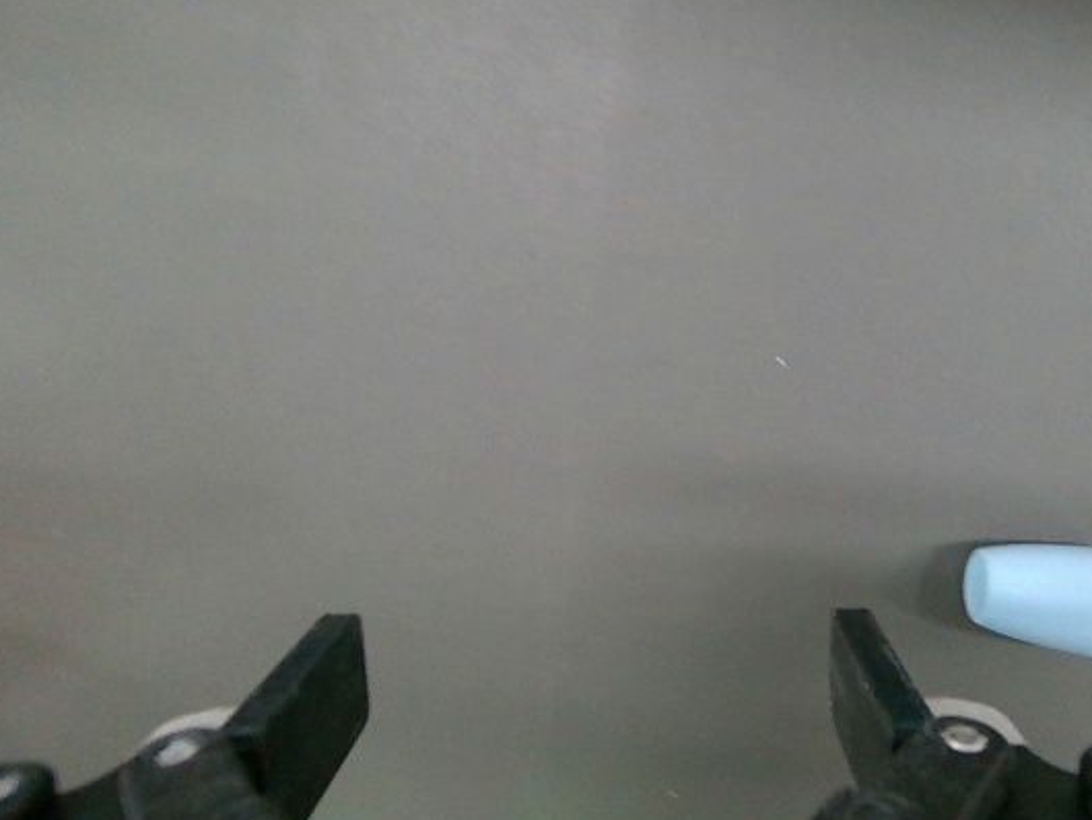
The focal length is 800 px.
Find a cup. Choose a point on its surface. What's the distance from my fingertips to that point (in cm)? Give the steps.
Where the fingertips would meet: pixel (601, 663), depth ≈ 16.4 cm
Cup: pixel (1062, 600), depth ≈ 52.6 cm
Forward = object depth − fingertip depth = 52.6 − 16.4 = 36.2 cm
Right of the fingertips ≈ 28.3 cm
Down from the fingertips ≈ 9.7 cm
Straight-line distance = √(forward² + right² + down²) = √(36.2² + 28.3² + 9.7²) = 47.0 cm
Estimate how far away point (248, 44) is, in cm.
53.8
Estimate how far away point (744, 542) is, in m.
0.587
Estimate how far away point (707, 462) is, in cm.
57.8
